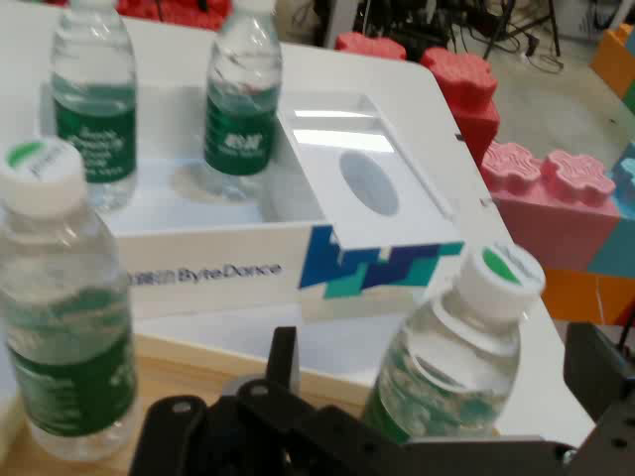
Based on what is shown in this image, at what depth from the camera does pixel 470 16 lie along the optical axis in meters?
2.582

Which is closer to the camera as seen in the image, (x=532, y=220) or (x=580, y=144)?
(x=532, y=220)

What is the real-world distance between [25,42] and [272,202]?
378 millimetres

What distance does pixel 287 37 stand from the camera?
6.992 feet

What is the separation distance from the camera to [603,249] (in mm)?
1205

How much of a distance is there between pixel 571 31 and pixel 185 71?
253.0 centimetres

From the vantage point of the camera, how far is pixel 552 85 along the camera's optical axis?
2.310 metres

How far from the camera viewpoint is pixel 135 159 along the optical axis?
1.624ft

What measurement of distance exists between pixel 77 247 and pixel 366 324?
10.54 inches

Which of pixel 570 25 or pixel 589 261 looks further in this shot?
pixel 570 25

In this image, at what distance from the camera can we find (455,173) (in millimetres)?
665

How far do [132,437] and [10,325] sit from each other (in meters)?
0.127

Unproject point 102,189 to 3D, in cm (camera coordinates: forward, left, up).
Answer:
(48.6, 17.3, 3.9)

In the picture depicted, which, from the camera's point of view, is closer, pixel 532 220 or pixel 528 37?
pixel 532 220

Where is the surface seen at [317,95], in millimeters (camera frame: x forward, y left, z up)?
(574, 1, 137)

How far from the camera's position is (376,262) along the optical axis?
437 mm

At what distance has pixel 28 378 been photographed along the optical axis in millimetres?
290

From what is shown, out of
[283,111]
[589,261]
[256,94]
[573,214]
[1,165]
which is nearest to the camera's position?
[1,165]

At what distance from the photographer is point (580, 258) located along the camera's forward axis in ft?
4.007

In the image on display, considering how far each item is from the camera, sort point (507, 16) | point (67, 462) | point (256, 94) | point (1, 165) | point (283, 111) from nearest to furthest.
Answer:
point (1, 165)
point (67, 462)
point (256, 94)
point (283, 111)
point (507, 16)

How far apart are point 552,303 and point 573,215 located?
0.847 feet

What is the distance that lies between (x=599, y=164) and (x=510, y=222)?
218mm

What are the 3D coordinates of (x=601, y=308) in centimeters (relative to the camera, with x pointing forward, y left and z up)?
(132.7, -62.1, -15.5)
